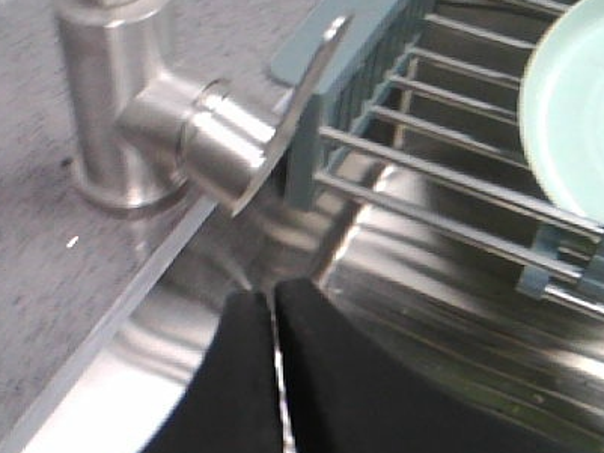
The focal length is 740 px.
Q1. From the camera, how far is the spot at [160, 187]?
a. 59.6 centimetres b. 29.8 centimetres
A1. b

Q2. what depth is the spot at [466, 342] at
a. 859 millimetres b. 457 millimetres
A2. b

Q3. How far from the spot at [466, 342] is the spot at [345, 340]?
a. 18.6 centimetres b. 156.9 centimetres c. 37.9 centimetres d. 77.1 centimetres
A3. c

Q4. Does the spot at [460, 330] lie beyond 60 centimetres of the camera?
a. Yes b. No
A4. b

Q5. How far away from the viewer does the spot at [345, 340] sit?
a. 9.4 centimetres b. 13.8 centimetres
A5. a

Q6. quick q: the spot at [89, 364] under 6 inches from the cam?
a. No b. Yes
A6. a

